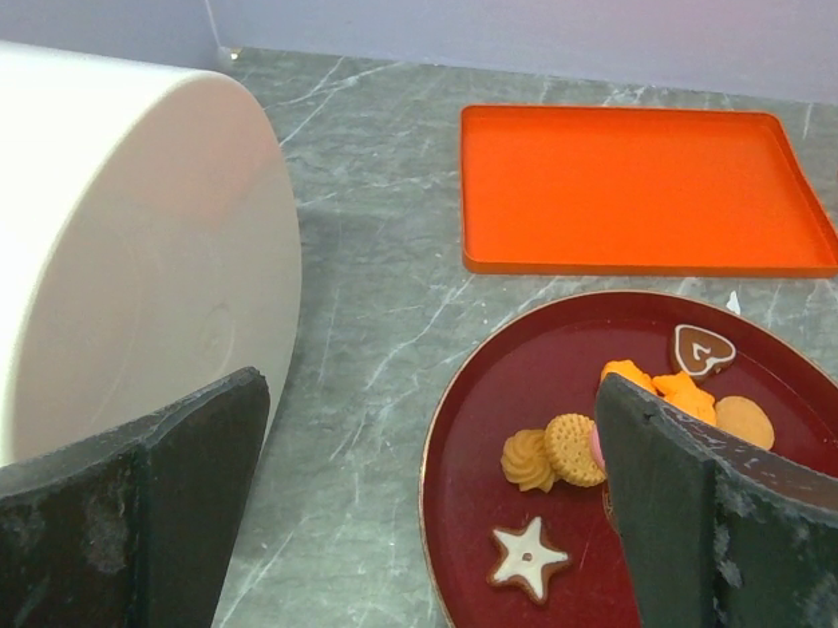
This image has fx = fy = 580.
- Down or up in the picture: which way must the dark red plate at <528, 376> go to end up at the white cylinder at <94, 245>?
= up
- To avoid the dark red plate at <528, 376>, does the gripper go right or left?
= left
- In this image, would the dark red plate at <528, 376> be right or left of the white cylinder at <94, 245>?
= right
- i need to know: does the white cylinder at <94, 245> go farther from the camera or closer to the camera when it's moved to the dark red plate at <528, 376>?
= farther
